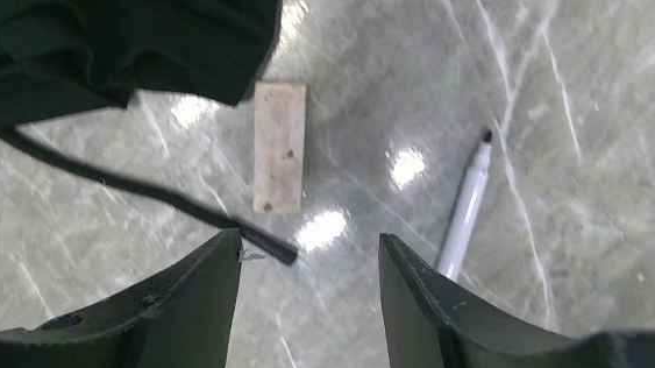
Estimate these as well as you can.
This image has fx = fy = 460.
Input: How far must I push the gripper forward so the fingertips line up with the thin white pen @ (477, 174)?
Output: Something like 0.047 m.
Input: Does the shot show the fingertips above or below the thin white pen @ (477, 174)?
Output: In the shot, the fingertips are below the thin white pen @ (477, 174).
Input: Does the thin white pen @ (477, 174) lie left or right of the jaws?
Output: Pretty sure it's right.
